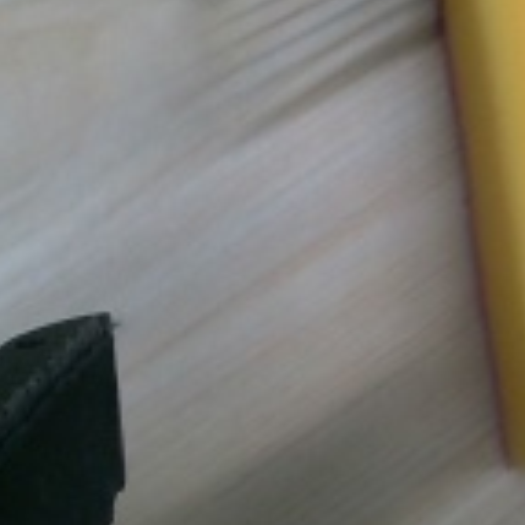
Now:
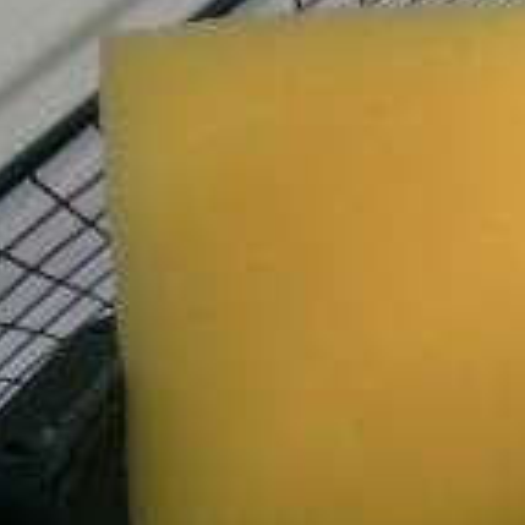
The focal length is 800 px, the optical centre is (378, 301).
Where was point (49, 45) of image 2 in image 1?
out of view
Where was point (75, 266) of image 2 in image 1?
out of view
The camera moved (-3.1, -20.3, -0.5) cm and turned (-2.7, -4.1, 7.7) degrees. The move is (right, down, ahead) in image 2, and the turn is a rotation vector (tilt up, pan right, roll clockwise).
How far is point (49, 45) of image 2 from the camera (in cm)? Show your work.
Same point in image 1: out of view, so can't triangulate
Depth by eye ≈ 19.9 cm
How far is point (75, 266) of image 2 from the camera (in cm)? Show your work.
Same point in image 1: out of view, so can't triangulate
Depth by eye ≈ 18.8 cm
